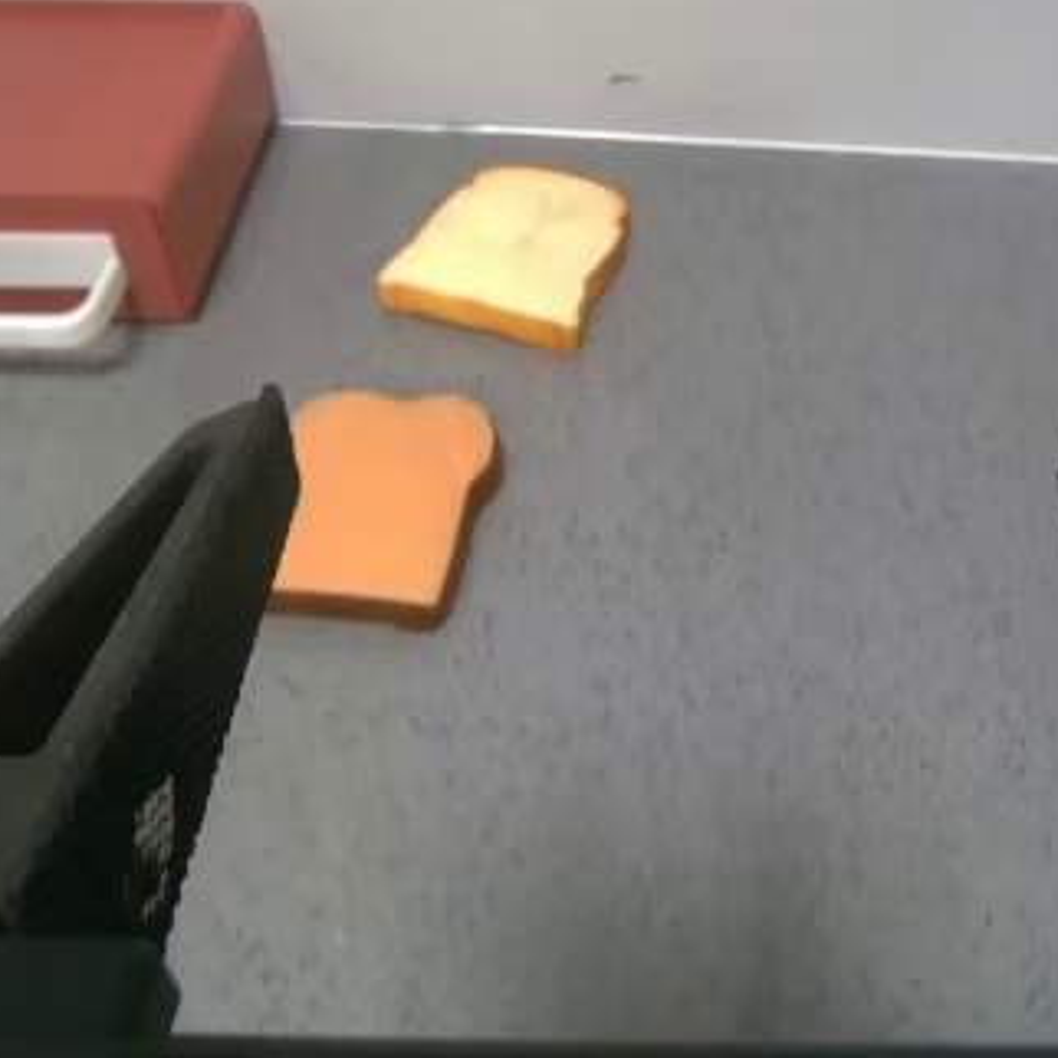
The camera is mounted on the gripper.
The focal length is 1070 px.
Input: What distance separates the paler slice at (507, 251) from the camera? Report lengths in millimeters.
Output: 512 millimeters
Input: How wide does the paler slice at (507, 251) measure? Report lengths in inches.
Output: 3.7 inches
